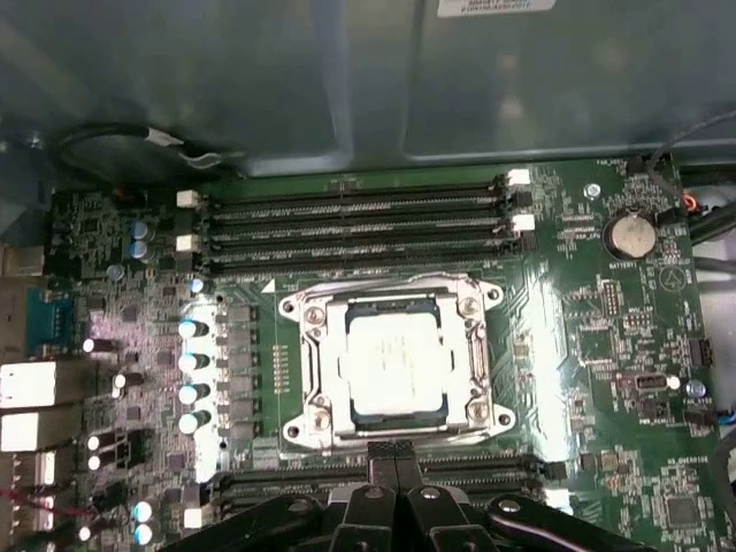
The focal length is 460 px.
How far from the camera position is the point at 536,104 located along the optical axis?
6.63 inches

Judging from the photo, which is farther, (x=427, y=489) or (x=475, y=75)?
(x=475, y=75)

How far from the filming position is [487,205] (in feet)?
0.69

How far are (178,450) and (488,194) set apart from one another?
7.18 inches

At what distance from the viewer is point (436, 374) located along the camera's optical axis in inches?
7.82

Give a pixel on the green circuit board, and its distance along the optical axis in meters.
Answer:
[598,346], 0.207 meters

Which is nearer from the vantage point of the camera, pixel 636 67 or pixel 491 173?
pixel 636 67

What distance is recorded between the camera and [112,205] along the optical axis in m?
0.22

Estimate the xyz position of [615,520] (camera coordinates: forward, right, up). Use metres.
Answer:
(0.197, 0.109, -0.105)

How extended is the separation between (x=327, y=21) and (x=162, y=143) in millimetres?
94

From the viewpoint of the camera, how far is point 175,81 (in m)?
0.14

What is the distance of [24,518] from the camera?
186mm

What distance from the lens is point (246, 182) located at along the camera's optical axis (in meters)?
0.22

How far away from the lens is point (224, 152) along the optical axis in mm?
199

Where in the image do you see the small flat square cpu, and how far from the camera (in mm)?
(393, 363), 199 mm

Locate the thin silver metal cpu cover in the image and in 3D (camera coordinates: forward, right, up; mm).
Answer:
[391, 301], at (205, 12, -9)

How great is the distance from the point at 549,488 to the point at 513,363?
5.2 centimetres

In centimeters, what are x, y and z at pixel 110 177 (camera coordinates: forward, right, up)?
(20.4, -11.5, 4.6)

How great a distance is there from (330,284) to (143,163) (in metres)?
0.10

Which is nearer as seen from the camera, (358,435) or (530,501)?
(530,501)
